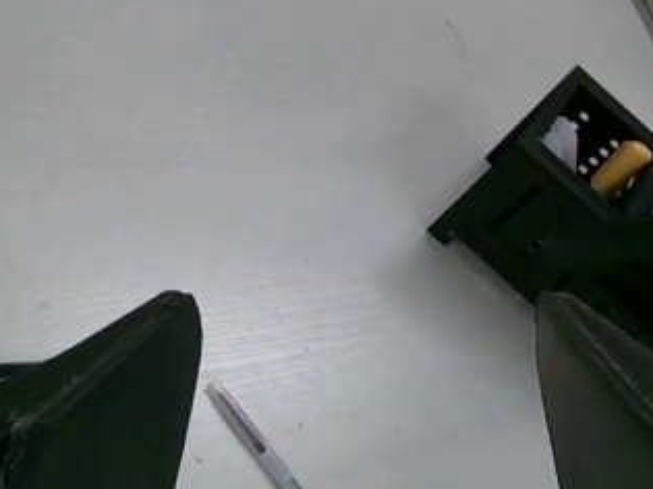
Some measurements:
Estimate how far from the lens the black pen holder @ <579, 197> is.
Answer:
50.8 centimeters
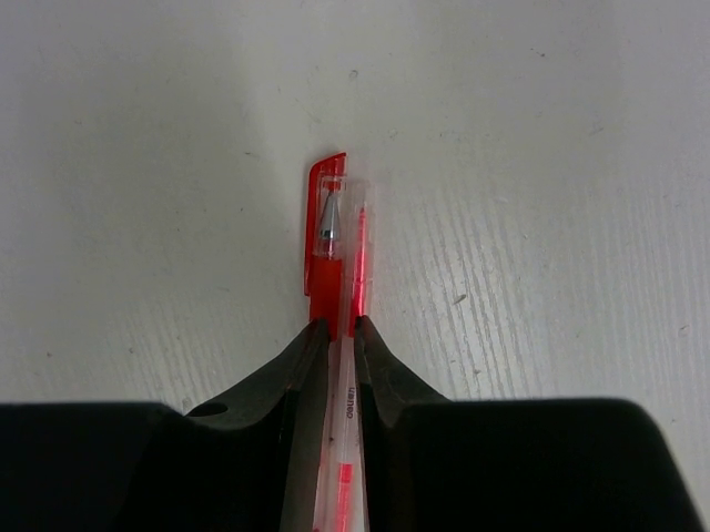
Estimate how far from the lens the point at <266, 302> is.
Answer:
15.9 centimeters
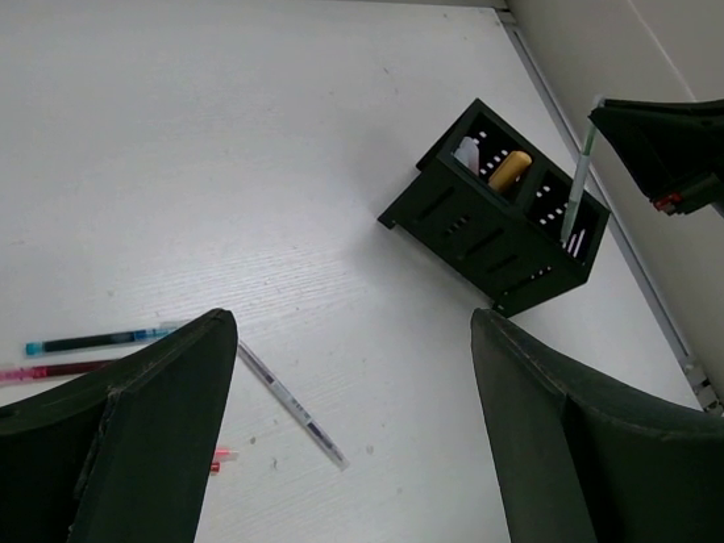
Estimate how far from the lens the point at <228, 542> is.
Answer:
40.3 centimeters
